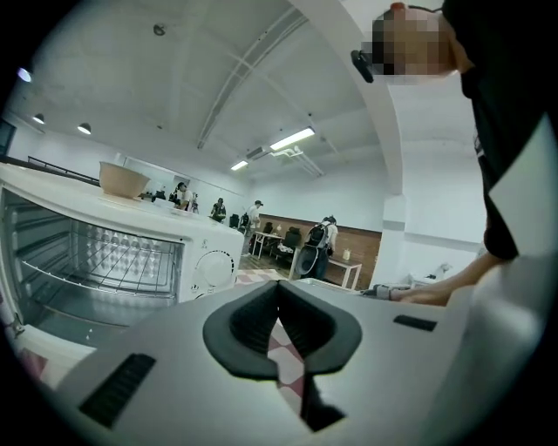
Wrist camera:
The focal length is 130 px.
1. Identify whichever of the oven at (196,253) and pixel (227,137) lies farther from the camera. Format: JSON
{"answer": "pixel (227,137)"}
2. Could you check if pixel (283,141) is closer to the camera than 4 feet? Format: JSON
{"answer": false}
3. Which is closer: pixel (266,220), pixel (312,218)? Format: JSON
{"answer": "pixel (312,218)"}
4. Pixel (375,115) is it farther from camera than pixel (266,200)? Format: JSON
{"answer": false}
